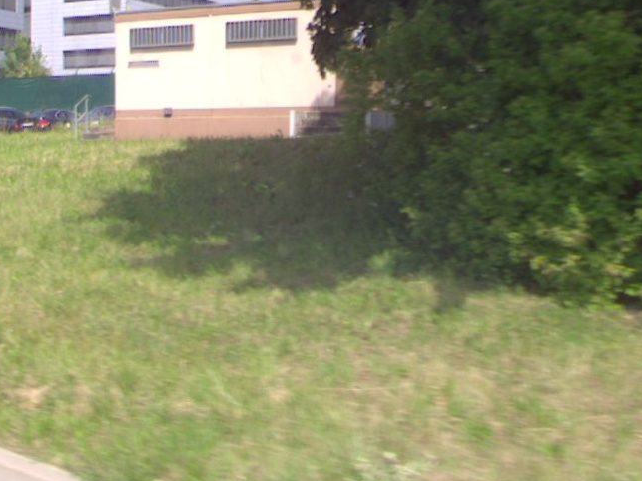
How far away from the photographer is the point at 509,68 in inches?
282

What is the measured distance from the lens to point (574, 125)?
669cm

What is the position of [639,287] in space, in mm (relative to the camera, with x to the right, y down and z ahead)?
(2072, 284, 6776)

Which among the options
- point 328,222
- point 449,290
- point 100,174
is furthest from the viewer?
point 100,174

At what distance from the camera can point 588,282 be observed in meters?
6.55

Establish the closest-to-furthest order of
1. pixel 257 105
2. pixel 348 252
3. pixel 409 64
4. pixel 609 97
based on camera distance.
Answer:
pixel 609 97, pixel 409 64, pixel 348 252, pixel 257 105

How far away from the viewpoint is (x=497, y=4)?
290 inches

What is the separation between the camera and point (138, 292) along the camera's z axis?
23.6 feet

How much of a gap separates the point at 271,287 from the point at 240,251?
1364 mm

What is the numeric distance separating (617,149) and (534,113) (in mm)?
628

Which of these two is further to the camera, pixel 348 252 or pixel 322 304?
pixel 348 252

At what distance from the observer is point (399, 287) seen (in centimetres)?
727

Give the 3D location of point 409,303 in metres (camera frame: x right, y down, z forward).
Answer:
(0.58, 0.40, 6.77)

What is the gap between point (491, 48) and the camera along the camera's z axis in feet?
25.1

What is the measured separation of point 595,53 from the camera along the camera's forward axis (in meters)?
6.51

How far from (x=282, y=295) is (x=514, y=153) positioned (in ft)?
6.23

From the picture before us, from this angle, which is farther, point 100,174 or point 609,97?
point 100,174

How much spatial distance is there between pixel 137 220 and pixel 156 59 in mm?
15880

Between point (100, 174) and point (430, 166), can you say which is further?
point (100, 174)

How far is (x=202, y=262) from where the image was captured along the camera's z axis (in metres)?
8.18

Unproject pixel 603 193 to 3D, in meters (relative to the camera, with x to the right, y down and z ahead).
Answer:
(1.86, -0.32, 6.77)

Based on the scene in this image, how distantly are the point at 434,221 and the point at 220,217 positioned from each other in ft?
10.4

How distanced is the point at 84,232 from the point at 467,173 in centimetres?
348
